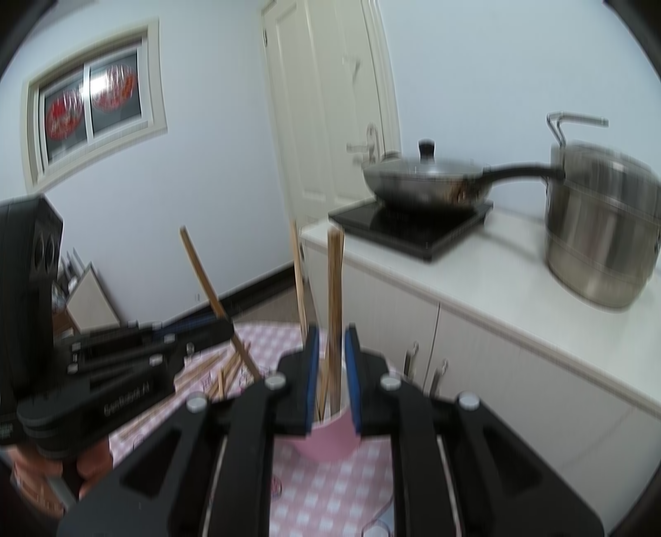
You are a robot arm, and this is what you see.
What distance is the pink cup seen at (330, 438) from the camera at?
181 mm
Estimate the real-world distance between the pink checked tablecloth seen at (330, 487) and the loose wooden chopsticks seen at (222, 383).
210 mm
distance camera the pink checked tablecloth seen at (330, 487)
191 mm
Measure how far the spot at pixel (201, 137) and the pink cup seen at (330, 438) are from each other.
1578 mm
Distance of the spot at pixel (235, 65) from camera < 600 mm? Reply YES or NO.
NO
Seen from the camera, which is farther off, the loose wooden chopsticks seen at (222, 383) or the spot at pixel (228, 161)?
the spot at pixel (228, 161)
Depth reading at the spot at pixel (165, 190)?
1208 mm
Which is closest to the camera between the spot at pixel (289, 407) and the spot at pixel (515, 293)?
the spot at pixel (289, 407)
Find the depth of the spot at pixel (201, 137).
1219 mm
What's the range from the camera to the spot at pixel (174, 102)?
1037 mm
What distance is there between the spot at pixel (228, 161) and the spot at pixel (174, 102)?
539 mm
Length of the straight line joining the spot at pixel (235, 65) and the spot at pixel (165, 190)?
893 mm
